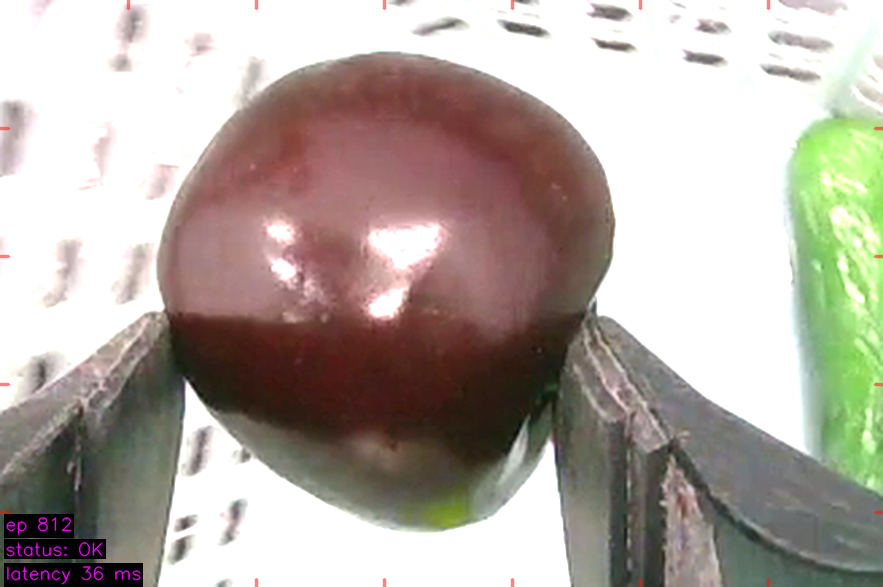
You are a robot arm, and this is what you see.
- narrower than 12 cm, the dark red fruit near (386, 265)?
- yep
